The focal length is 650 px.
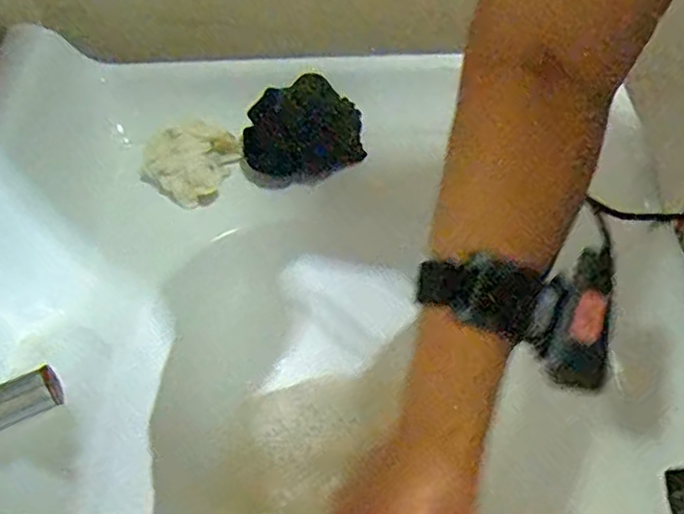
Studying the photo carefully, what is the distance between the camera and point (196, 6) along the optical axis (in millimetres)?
593

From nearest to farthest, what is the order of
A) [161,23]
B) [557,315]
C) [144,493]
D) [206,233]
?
1. [557,315]
2. [144,493]
3. [206,233]
4. [161,23]

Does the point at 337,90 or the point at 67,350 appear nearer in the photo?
the point at 67,350

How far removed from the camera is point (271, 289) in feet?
1.662

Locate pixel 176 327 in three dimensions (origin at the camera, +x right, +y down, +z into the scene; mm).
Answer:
(-119, 50, 470)

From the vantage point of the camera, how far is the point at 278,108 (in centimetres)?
53.5

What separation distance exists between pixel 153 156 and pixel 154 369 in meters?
0.168

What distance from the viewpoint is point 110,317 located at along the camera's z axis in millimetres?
449

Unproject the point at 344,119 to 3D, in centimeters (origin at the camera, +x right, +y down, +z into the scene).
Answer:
(0.2, -11.2, 54.0)

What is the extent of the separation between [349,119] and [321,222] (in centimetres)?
8.9

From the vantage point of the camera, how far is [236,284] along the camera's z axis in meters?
0.495

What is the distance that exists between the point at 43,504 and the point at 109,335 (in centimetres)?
11.2

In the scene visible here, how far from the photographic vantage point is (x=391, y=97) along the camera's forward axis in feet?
1.770

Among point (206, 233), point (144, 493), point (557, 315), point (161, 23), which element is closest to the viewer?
point (557, 315)

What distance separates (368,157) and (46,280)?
25.9cm

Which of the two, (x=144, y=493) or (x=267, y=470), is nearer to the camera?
(x=144, y=493)

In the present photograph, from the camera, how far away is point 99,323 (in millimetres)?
443

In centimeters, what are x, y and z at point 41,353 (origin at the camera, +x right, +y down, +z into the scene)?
(-19.2, 6.1, 41.7)

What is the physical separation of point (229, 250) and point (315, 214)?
75mm

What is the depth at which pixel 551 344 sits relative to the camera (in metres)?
0.327

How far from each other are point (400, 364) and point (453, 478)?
21.7 cm

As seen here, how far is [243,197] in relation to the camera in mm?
531
